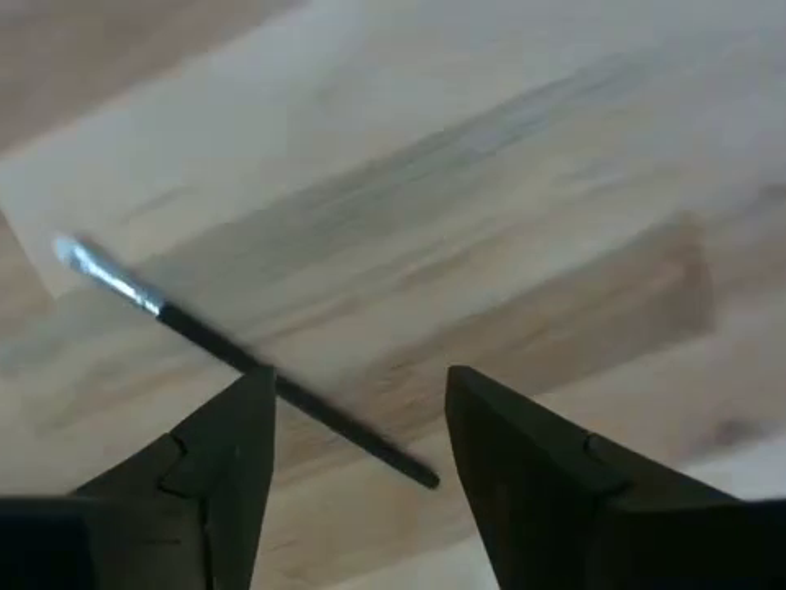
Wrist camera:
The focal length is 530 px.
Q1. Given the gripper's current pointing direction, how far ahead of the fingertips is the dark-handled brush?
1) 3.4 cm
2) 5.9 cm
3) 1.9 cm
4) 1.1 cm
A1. 2

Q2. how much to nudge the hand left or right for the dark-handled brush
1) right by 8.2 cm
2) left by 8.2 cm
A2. 2

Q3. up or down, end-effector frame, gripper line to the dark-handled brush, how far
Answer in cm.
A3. Up by 1.3 cm

